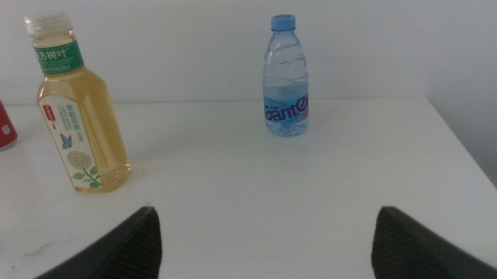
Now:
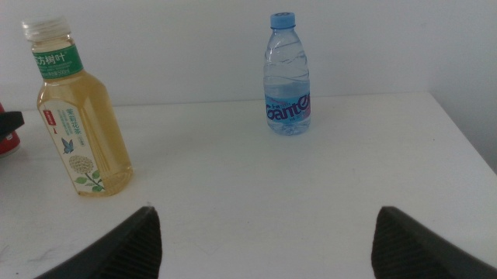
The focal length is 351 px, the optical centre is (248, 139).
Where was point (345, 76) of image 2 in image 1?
[344, 79]
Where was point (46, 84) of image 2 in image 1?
[46, 80]
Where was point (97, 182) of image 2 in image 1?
[95, 178]
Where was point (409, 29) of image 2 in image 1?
[408, 34]
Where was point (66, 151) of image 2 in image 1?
[64, 146]
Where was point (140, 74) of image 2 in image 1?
[140, 72]
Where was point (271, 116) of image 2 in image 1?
[269, 117]
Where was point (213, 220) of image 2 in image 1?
[210, 218]
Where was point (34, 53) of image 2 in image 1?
[35, 48]
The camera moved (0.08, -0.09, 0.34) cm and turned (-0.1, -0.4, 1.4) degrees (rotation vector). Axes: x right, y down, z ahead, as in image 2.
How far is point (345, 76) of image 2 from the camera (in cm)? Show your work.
Same point in image 1: (344, 79)
Lens distortion: small
Without the rotation = (344, 79) rotated by (0.1, 0.4, -1.4) degrees = (345, 76)
Shift in x = 345 - 345 = 0 px, too small to triangulate
Depth ≈ 60.6 cm
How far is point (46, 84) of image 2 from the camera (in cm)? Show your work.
Same point in image 1: (46, 80)
Lens distortion: small
Without the rotation = (46, 80) rotated by (0.1, 0.4, -1.4) degrees = (48, 85)
Shift in x = 48 - 46 = 2 px, too small to triangulate
Depth ≈ 35.5 cm
